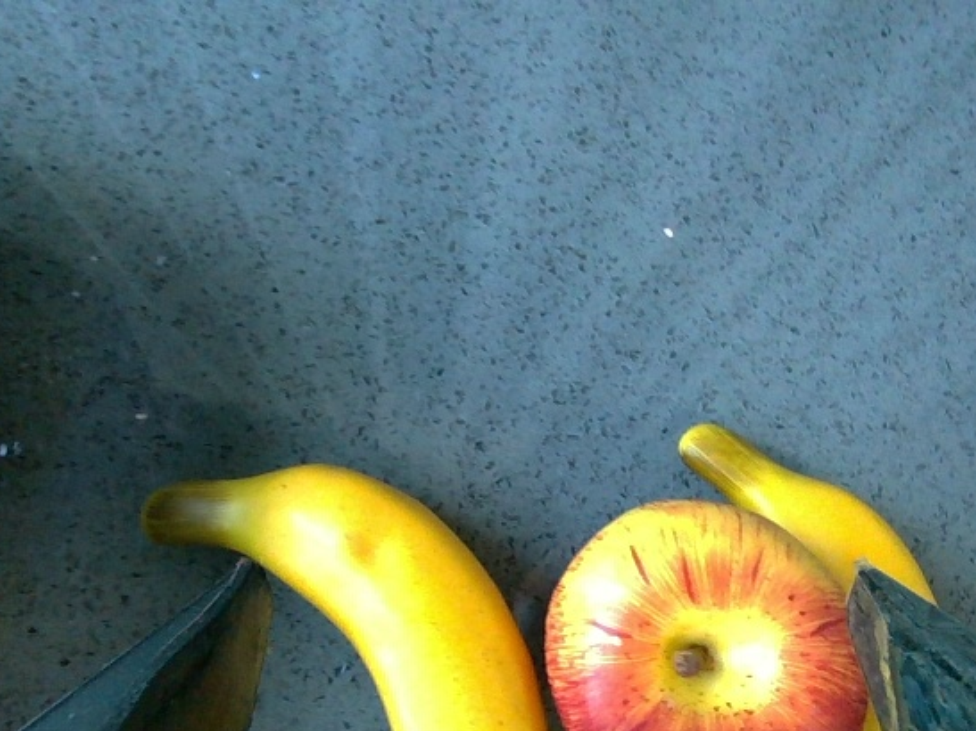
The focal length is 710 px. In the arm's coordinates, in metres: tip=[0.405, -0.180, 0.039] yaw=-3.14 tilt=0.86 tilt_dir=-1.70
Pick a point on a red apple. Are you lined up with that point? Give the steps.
Red apple: pixel (705, 676)
Spot straight below the gripper: (471, 622)
Gap right in the picture ≈ 0.049 m
Gap up in the picture ≈ -0.012 m
Picture right, in the arm's axes = (cos(yaw), sin(yaw)) = (cos(-3.14), sin(-3.14)) = (-1.000, -0.002)
Picture up, in the arm's axes = (-sin(yaw), cos(yaw)) = (0.002, -1.000)
Move = gap right * picture right + gap up * picture up = 0.049 * (-1.000, -0.002) + (-0.012) * (0.002, -1.000) = (-0.049, 0.012) m
Goal = tip + move = (0.405, -0.180) + (-0.049, 0.012) = (0.356, -0.168) m
Distance to move = sqrt((-0.049)^2 + 0.012^2) = 0.050 m
Lined up (within 0.02 m)? 0.050 >= 0.02, so no
